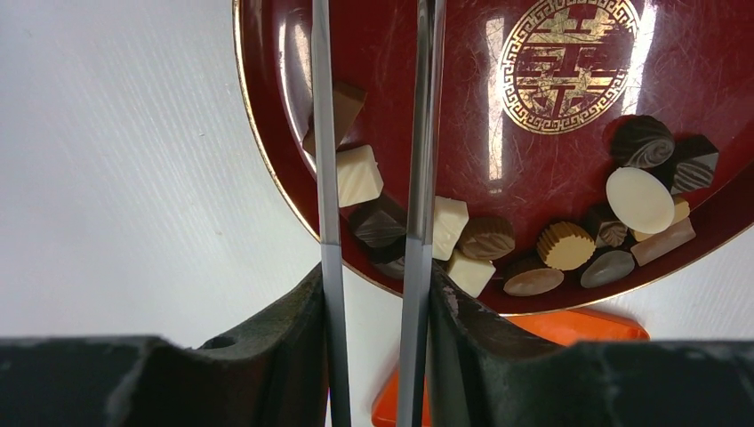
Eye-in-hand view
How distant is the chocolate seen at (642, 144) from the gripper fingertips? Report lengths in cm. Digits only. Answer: 15.3
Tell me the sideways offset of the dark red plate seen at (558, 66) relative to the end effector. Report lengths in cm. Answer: right 8.8
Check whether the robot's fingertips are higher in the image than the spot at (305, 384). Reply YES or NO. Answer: YES
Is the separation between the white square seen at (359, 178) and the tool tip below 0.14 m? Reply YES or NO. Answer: YES
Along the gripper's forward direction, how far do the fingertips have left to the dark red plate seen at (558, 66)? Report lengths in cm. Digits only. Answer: 9.2
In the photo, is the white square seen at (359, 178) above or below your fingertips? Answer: above
